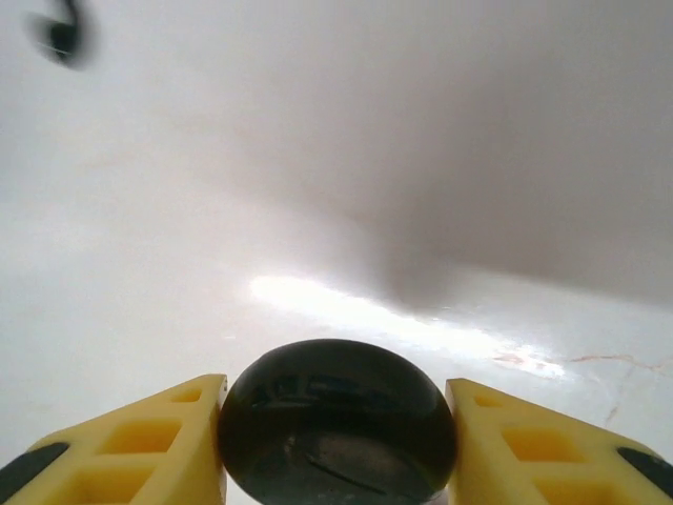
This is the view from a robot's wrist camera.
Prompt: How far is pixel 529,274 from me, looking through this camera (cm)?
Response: 11.8 cm

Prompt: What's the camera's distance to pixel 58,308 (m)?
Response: 0.197 m

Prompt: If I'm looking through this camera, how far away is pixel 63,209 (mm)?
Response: 175 mm

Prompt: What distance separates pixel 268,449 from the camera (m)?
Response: 0.075 m

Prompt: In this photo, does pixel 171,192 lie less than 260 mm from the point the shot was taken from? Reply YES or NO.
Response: YES

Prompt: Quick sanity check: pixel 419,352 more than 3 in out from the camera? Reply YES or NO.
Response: YES

